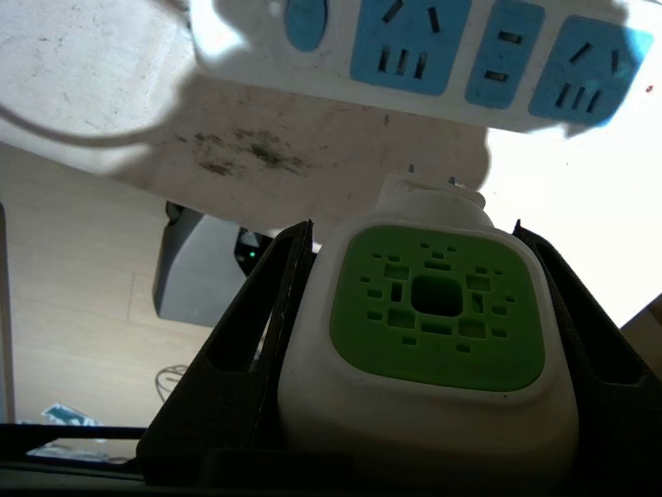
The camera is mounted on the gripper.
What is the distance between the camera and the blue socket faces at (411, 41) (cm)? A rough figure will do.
15 cm
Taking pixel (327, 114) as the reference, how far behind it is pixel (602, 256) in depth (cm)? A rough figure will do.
5 cm
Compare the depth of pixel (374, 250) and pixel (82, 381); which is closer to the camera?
Pixel (374, 250)
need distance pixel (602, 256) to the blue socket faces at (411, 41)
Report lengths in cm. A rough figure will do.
17 cm
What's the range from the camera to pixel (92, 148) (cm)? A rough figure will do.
21 cm
